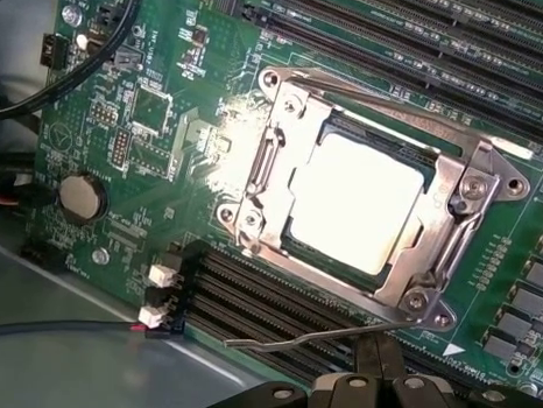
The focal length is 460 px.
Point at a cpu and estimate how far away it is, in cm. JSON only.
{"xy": [355, 201], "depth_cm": 16.3}
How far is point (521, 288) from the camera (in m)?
0.158
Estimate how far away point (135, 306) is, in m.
0.213
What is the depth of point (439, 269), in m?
0.164
